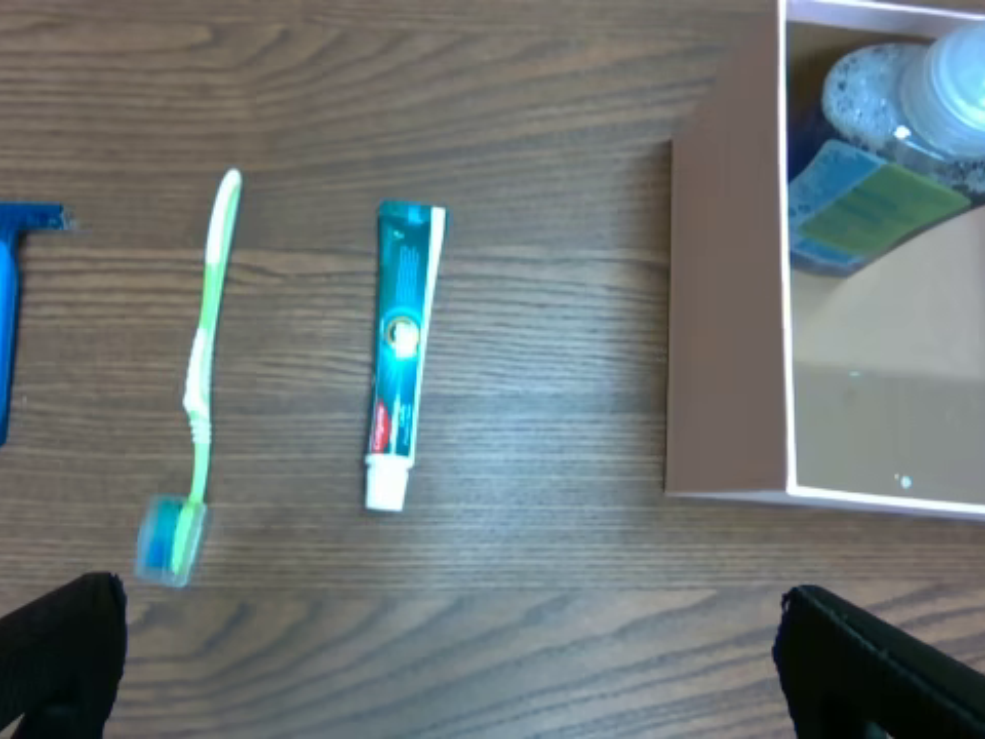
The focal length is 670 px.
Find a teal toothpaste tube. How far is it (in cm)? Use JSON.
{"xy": [409, 222], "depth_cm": 31.9}
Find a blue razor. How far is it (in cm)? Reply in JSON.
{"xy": [13, 218], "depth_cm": 30.1}
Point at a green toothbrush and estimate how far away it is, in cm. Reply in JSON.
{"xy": [173, 522], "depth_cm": 27.9}
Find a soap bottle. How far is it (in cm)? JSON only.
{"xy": [912, 150], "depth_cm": 23.7}
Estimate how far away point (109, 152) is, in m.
0.32
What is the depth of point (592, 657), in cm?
29.3
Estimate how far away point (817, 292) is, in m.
0.33
